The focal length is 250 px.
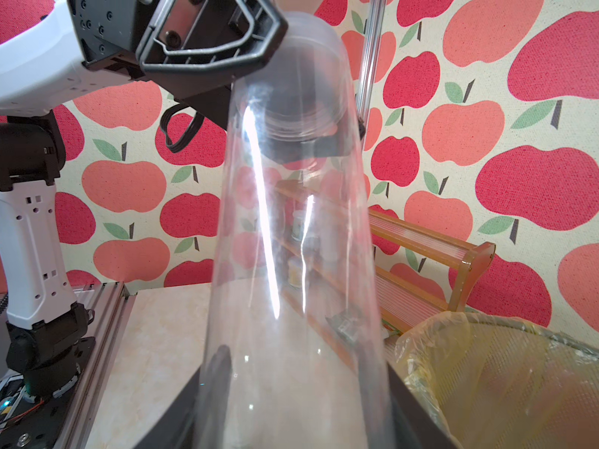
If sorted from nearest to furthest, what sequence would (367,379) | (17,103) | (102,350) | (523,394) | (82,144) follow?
(367,379) → (17,103) → (523,394) → (102,350) → (82,144)

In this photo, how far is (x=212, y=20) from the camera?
98 millimetres

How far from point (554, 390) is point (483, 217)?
1.196ft

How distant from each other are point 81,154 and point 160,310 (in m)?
0.410

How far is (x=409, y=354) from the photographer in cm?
22.2

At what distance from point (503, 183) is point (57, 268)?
81.1 centimetres

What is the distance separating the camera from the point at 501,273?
0.535 metres

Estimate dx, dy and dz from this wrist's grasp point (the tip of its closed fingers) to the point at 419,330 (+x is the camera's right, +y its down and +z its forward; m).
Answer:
(0.117, 0.046, 0.149)

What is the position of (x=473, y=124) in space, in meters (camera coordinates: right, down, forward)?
(0.392, -0.213, 0.576)

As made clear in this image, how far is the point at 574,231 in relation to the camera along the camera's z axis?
43.9 cm

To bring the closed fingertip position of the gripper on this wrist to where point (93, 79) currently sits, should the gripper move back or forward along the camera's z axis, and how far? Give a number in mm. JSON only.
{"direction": "forward", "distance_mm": 129}

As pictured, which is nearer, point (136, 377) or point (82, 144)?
point (136, 377)

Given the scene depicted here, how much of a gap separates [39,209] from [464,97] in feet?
2.695

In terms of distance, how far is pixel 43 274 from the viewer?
34.6 centimetres

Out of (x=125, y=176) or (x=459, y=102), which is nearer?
(x=459, y=102)

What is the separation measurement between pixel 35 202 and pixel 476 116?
81.1cm

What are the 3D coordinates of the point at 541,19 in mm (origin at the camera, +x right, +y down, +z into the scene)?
(446, -354, 468)

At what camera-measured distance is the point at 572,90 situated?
0.436 meters

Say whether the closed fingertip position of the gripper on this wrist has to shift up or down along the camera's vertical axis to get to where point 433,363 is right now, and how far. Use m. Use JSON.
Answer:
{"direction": "down", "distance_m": 0.080}

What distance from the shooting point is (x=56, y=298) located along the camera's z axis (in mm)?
372

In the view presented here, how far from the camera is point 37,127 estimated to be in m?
0.305

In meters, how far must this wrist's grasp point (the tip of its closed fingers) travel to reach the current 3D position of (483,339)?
0.291

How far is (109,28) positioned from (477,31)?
0.711 meters

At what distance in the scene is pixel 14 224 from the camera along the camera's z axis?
0.993ft

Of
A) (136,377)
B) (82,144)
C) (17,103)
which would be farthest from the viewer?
(82,144)

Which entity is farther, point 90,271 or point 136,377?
point 90,271

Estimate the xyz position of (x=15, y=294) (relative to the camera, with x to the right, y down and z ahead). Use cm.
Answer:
(-38.5, 8.8, 33.0)
